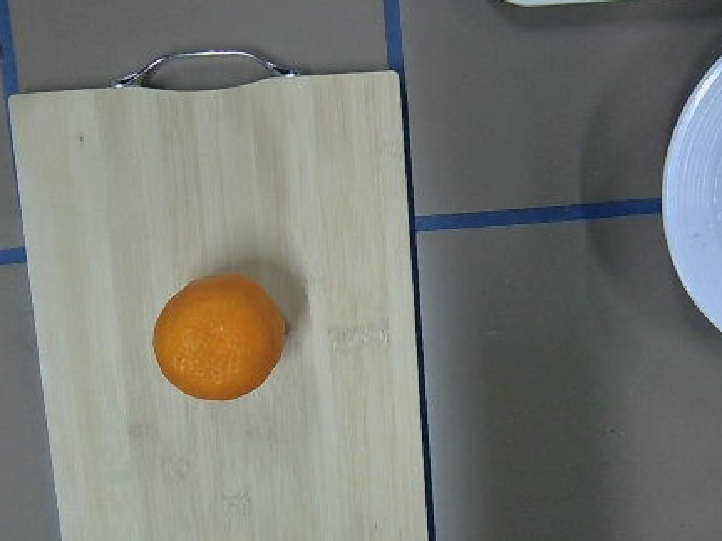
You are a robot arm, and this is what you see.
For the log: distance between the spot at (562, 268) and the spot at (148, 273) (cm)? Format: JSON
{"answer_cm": 25.8}
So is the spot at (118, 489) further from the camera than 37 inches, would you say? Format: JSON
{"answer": false}
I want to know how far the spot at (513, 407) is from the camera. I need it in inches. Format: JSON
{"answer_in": 19.6}
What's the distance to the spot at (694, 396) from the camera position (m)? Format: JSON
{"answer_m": 0.490}
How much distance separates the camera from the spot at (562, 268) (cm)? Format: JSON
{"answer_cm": 48.5}
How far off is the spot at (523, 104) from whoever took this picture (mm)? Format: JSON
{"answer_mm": 475}
